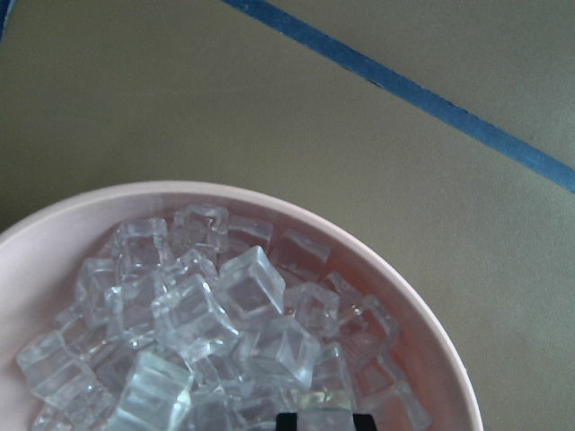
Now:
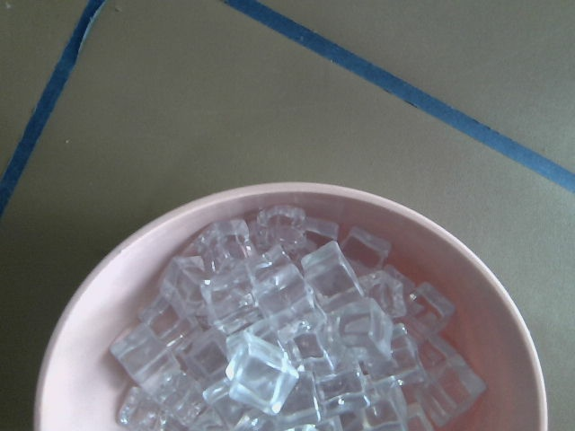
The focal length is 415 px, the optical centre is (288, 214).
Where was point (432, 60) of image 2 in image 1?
[399, 31]
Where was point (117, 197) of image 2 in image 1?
[48, 188]
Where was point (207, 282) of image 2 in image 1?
[115, 289]
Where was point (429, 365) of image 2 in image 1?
[371, 391]
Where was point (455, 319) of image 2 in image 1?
[401, 339]
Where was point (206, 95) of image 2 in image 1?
[140, 74]
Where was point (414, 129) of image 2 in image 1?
[377, 113]
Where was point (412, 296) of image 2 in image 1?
[357, 310]
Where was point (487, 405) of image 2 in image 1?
out of view
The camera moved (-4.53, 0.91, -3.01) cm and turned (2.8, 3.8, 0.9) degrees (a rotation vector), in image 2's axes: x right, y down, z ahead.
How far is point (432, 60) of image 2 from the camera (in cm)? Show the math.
Match in image 1: (399, 31)
Lens distortion: small
Without the rotation = (399, 31) rotated by (-2.8, -3.8, -0.9) degrees = (365, 56)
Shift in x = 365 − 432 = -67 px
Pixels from centre = 365 − 288 = 77 px
Depth = (focal length × move right − pixels from centre × move ahead) / shift = (415 × (-4.53) − 77 × (-3.01)) / (-67) = (-1879.95 − (-231.77)) / (-67) = -1648.18 / (-67) = 24.6 cm
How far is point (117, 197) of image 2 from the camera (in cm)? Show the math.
Match in image 1: (48, 188)
Lens distortion: small
Without the rotation = (48, 188) rotated by (-2.8, -3.8, -0.9) degrees = (10, 212)
Shift in x = 10 − 117 = -107 px
Pixels from centre = 10 − 288 = -278 px
Depth = (focal length × move right − pixels from centre × move ahead) / shift = (415 × (-4.53) − (-278) × (-3.01)) / (-107) = (-1879.95 − 836.78) / (-107) = -2716.73 / (-107) = 25.4 cm
